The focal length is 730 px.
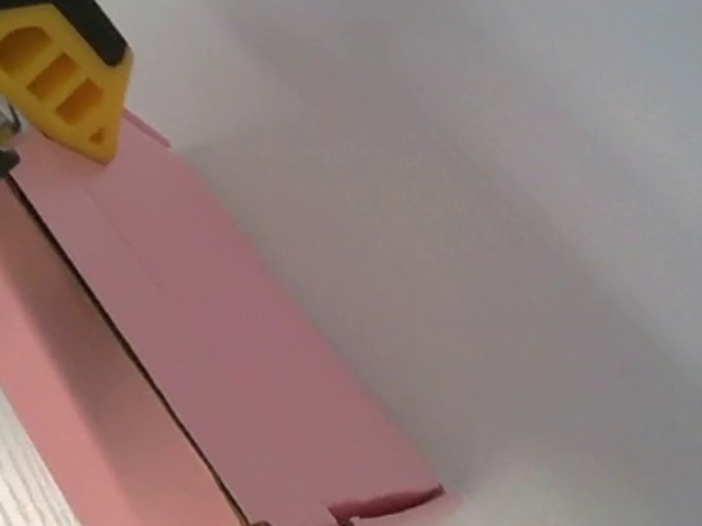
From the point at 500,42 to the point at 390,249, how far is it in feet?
0.280

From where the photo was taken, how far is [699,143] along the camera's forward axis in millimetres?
243

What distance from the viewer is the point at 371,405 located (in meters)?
0.220

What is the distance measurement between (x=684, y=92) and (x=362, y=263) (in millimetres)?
118

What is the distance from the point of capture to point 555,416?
218 mm

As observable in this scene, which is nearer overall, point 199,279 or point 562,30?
point 199,279

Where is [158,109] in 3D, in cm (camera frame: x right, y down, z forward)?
(-7.3, -5.8, 27.3)

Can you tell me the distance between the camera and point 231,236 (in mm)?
236

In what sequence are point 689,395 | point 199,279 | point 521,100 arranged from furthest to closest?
1. point 521,100
2. point 689,395
3. point 199,279

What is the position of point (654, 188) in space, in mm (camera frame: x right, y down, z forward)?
(94, -23, 239)

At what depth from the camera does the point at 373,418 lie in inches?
8.36

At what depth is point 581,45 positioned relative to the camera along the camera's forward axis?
0.260 metres

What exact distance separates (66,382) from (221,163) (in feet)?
0.497

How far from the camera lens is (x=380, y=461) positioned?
19.2 centimetres

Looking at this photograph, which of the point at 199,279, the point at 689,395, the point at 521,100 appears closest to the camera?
the point at 199,279

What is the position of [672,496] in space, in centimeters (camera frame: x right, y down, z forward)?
(8.9, 6.5, 20.7)

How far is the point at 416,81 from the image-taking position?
0.864 ft

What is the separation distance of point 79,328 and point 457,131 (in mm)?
165

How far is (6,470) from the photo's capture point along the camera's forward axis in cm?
23.0

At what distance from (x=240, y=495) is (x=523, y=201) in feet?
0.535

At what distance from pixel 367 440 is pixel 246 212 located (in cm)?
9.6

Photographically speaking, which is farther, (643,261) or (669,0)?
(669,0)

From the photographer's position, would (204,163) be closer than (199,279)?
No
